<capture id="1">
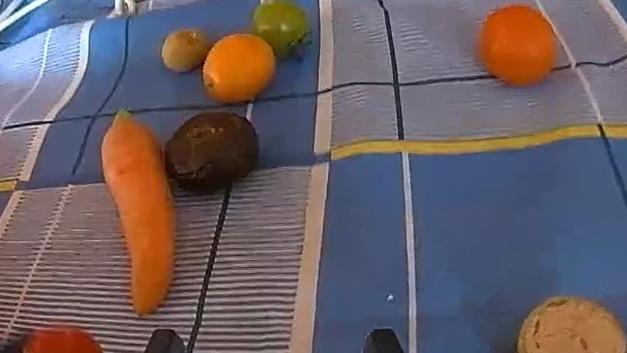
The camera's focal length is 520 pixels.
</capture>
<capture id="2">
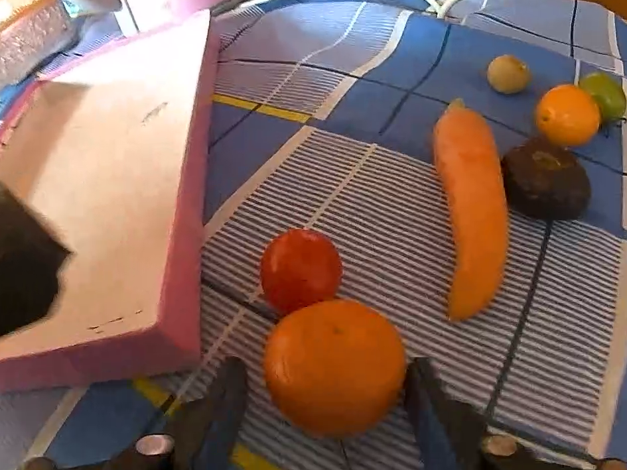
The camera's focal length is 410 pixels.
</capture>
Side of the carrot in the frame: right.
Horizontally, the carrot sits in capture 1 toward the left.
